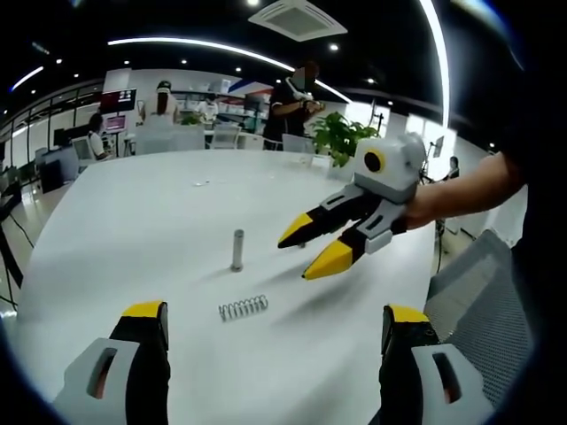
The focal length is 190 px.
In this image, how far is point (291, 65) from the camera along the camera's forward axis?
3.488 meters

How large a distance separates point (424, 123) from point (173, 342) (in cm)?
574.6

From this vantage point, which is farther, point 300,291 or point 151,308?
point 300,291

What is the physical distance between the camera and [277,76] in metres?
4.296

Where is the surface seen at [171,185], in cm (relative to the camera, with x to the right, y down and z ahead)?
(-30.2, -9.6, 45.4)

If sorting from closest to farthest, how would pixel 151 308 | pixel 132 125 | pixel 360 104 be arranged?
pixel 151 308
pixel 132 125
pixel 360 104

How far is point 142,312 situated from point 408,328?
133mm

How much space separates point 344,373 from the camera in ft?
0.414

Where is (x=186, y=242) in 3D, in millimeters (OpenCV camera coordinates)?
(-145, 34, 264)

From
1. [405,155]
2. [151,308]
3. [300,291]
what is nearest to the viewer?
[151,308]

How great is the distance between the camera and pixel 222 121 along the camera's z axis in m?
4.292

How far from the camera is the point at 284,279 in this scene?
23.8 cm

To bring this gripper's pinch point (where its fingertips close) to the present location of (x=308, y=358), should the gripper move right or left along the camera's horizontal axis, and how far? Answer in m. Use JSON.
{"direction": "right", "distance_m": 0.024}

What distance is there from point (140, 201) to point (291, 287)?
0.380 metres

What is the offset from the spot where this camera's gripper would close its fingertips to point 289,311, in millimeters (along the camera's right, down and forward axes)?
(7, 43, 77)

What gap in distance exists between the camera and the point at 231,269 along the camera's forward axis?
235mm

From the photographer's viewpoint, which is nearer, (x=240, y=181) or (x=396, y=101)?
(x=240, y=181)

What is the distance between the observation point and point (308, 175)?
2.625ft

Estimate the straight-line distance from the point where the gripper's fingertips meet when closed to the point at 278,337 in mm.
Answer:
73

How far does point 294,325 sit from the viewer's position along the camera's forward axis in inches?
6.93

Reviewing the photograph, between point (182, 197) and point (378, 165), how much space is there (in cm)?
40.1

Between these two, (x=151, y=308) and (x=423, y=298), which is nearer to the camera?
(x=151, y=308)

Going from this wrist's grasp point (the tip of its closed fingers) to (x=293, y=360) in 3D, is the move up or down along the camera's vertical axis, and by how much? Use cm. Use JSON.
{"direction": "down", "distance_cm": 7.2}

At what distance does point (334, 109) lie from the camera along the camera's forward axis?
5054 mm

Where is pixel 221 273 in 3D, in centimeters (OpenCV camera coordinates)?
(-7.4, 6.8, 22.6)

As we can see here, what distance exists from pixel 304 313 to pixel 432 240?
52.2 cm

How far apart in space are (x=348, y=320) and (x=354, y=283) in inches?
2.76
